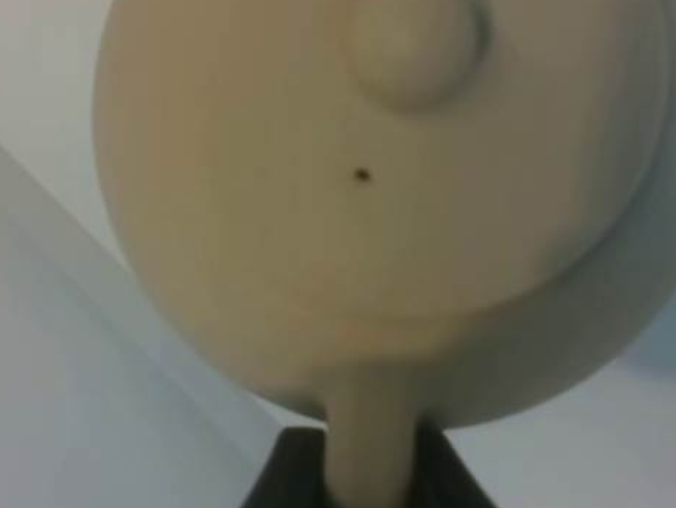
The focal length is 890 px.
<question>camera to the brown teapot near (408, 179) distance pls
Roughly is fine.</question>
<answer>10 centimetres.</answer>
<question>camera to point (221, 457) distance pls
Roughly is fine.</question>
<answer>41 centimetres.</answer>
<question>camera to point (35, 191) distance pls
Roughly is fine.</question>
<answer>40 centimetres.</answer>
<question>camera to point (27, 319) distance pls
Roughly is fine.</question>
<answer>41 centimetres.</answer>
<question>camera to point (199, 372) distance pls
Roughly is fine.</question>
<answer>40 centimetres.</answer>
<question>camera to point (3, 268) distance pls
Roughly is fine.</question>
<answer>42 centimetres.</answer>
